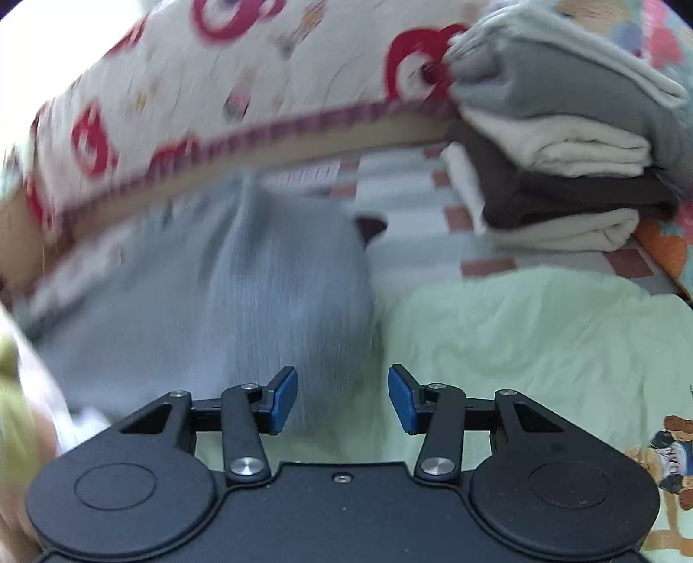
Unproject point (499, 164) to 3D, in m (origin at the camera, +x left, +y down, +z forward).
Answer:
(-0.175, -0.149, 0.310)

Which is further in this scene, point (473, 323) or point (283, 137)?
point (283, 137)

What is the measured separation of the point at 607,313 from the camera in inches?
8.82

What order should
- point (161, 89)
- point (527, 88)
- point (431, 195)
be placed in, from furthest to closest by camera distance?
1. point (161, 89)
2. point (431, 195)
3. point (527, 88)

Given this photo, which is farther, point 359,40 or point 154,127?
point 154,127

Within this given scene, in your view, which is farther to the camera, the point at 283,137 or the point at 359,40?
the point at 283,137

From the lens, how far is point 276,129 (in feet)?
2.143

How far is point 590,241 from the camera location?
30.5 centimetres

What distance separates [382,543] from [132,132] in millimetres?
947

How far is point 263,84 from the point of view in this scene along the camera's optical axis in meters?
0.578

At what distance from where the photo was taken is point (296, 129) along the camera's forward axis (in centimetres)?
65.0

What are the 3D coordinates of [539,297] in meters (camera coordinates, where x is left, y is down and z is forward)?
(-0.169, -0.002, 0.242)

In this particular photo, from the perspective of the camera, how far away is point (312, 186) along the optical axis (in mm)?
601

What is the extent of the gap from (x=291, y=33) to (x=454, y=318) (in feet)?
2.095

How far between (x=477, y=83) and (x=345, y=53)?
0.336 m

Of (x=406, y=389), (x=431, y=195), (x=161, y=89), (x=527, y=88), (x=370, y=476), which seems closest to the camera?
(x=370, y=476)

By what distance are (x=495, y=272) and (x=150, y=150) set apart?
32.85 inches

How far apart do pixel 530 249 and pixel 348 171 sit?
15.81 inches

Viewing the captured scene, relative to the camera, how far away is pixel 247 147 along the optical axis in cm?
68.3

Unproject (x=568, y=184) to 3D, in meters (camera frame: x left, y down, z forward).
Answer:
(-0.229, -0.116, 0.256)

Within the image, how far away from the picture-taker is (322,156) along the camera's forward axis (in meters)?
0.692

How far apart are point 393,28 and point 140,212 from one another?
0.822 meters

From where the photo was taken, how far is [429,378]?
245mm
